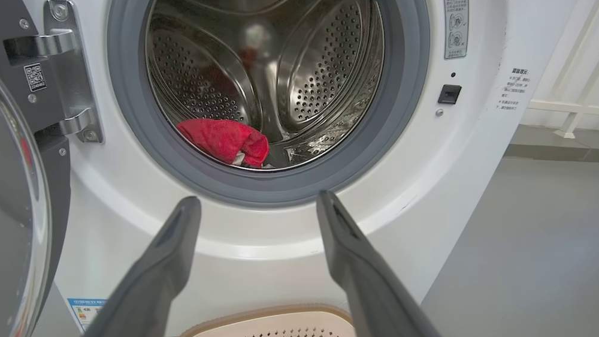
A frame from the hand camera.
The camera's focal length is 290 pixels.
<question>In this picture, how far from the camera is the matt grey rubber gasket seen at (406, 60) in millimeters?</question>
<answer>297</answer>
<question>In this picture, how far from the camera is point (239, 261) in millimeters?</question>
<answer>382</answer>
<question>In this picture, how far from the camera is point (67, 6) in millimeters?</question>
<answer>208</answer>
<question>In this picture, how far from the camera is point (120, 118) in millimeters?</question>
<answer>271</answer>
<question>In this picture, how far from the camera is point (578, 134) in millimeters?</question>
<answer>1282</answer>
